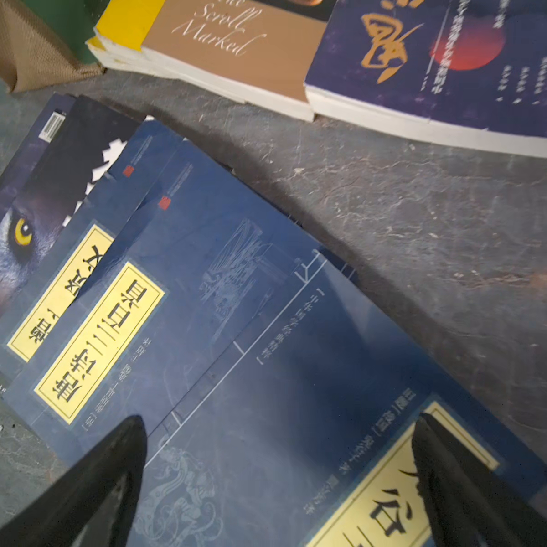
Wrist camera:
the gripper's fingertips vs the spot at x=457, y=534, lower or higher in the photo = higher
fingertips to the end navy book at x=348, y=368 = 6.3cm
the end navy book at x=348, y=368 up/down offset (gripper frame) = down 2.1cm
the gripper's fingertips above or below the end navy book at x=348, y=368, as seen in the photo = below
